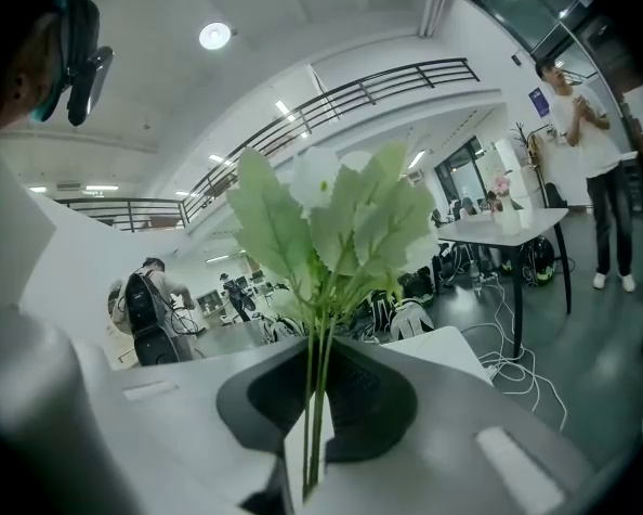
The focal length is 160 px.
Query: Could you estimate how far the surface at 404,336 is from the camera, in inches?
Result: 40.8 in
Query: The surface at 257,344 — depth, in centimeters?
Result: 240.5 cm
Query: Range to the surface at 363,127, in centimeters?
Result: 213.2 cm
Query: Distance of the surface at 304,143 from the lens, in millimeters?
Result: 2341 mm
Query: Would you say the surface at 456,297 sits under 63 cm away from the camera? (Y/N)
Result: N
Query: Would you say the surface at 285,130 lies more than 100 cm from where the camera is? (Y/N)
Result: Y
